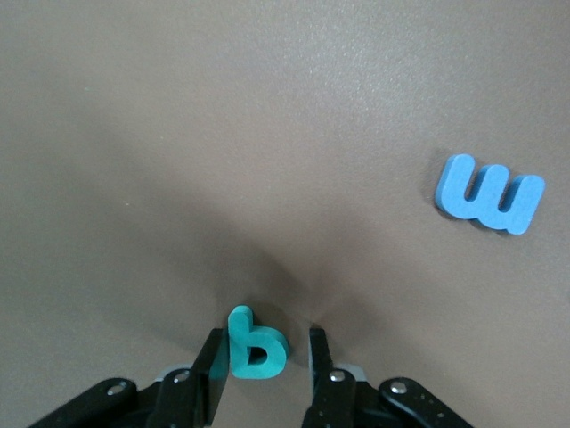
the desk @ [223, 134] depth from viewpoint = 14 cm
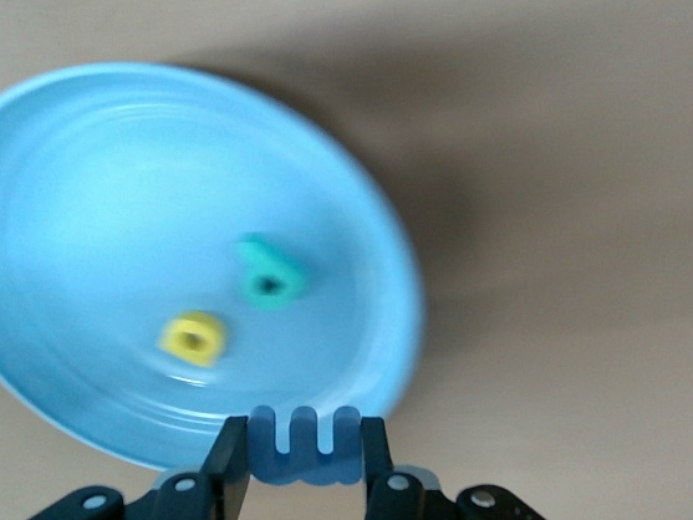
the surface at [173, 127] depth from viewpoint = 18 cm
